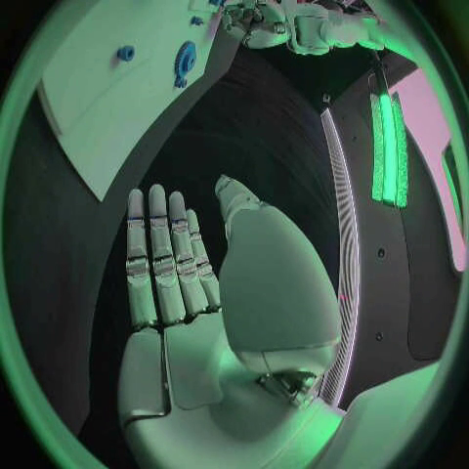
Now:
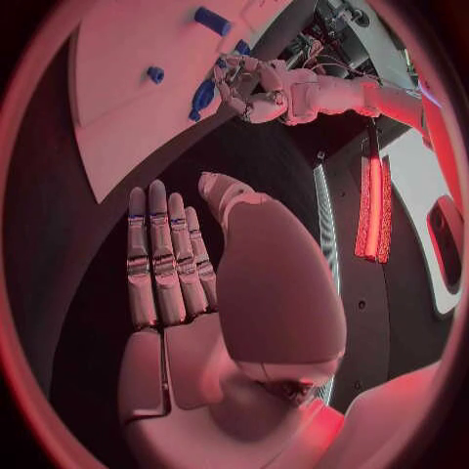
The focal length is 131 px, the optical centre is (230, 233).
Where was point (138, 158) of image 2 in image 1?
[130, 143]
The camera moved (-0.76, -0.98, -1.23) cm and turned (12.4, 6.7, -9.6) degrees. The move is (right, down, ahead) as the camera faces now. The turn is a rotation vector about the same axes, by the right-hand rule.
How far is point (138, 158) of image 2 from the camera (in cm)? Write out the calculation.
Same point in image 1: (130, 143)
Lens distortion: too large to triangulate
Depth ≈ 18.6 cm
